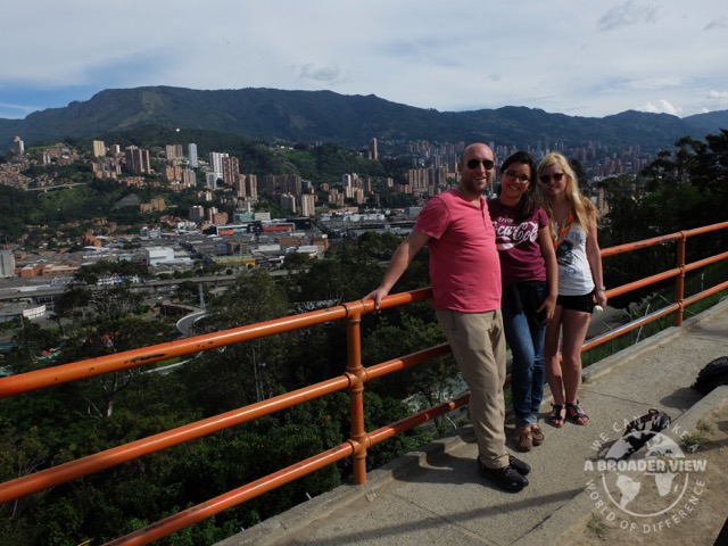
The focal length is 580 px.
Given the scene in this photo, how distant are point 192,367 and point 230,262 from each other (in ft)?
175

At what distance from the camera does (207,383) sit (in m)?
20.7

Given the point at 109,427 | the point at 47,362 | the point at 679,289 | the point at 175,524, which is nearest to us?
the point at 175,524

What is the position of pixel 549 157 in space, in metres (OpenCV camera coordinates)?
(0.93, -0.58, 2.90)

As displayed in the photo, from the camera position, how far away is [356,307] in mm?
2311

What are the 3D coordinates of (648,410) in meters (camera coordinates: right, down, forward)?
(1.59, 0.77, 3.24)

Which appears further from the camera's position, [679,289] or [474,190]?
[679,289]

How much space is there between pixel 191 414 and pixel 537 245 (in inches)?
691

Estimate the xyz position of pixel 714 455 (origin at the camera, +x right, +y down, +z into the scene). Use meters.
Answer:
(1.60, 0.83, 2.64)

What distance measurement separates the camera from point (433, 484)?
2557mm

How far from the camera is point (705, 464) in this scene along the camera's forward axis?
258cm

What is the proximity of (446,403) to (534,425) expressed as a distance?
1.44 feet

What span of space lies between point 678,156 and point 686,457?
3539 cm

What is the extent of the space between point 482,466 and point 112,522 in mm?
8475

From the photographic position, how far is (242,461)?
7207mm

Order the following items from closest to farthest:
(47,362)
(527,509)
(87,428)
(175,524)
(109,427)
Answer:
(175,524) → (527,509) → (109,427) → (87,428) → (47,362)

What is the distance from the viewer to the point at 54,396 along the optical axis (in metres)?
22.0

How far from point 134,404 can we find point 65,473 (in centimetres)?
1955

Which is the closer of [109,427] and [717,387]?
[717,387]

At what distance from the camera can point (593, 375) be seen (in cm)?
378

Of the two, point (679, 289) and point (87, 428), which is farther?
point (87, 428)

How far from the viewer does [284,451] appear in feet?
24.1

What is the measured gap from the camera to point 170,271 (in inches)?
2616
